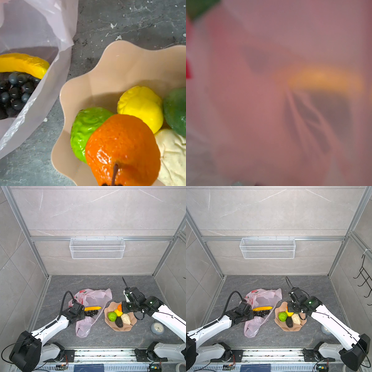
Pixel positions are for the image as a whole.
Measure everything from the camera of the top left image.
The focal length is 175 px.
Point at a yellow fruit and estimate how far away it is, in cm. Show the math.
Position in the image: (141, 105)
Edge pixels: (122, 94), (163, 117)
Size in pixels = √((163 − 122)² + (117 − 94)²) = 47 px
Actual size ≈ 6.4 cm
Distance from the camera = focal length × actual size / size in pixels = 175 × 6.4 / 47 = 23.8 cm
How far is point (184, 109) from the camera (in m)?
0.20
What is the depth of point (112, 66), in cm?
26.4
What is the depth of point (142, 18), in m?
0.30
